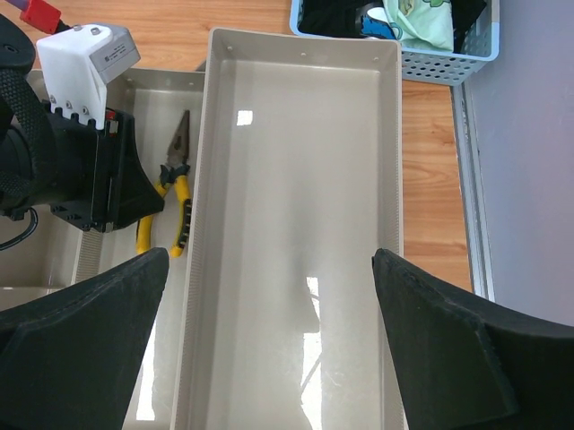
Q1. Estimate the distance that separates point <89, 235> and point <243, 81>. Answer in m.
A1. Around 0.21 meters, point to point.

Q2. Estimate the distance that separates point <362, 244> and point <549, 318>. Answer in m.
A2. Around 0.31 meters, point to point.

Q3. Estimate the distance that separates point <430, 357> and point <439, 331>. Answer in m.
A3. Around 0.01 meters, point to point.

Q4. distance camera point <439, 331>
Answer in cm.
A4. It's about 9 centimeters away.

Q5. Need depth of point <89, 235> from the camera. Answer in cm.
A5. 34 centimeters from the camera.

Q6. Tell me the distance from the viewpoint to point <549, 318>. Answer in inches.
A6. Close to 17 inches.

